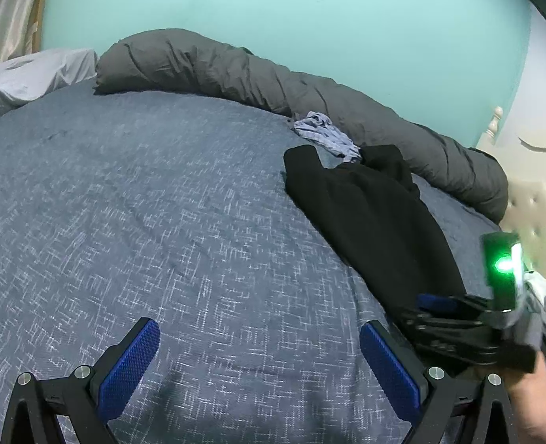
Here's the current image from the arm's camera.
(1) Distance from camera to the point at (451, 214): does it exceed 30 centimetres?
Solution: yes
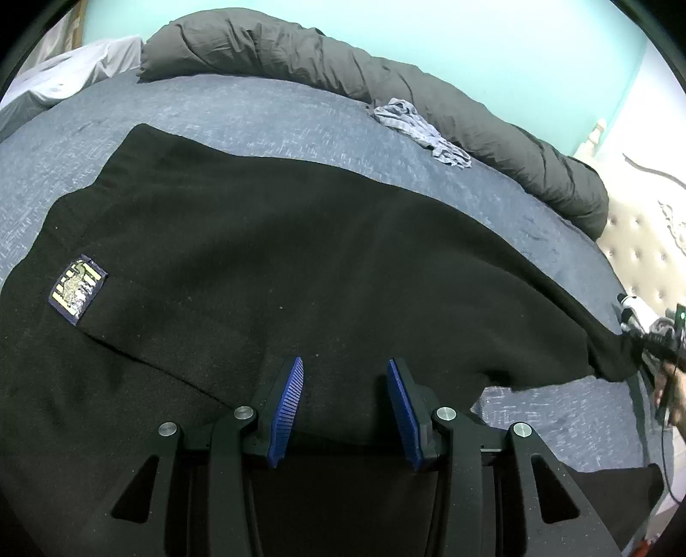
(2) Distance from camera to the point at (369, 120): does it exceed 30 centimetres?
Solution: yes
